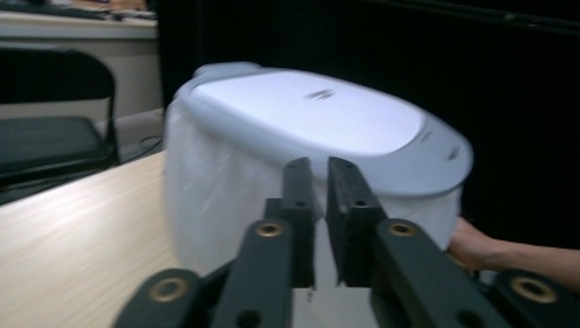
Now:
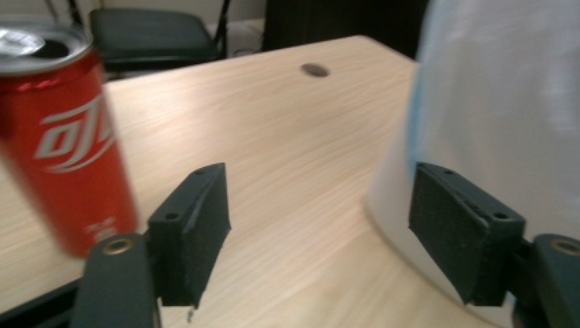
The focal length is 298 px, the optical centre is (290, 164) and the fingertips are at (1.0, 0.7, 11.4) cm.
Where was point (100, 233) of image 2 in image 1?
out of view
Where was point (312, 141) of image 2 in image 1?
[169, 242]
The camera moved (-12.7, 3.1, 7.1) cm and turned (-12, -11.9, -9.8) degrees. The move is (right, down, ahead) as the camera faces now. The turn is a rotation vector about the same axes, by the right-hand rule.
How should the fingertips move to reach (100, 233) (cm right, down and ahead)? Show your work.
Match in image 1: out of view, so can't triangulate
Estimated depth ≈ 19.9 cm
Right of the camera = (x - centre x) * depth / focal length = (100 - 290) * 19.9 / 298 = -12.7 cm
Down from the camera = (y - centre y) * depth / focal length = (233 - 164) * 19.9 / 298 = 4.6 cm
From the fingertips = (right, down, depth) - fingertips = (-12.7, 4.6, 19.9) - (1.0, 0.7, 11.4) = (-13.7, 3.9, 8.5) cm
Between the fingers? no
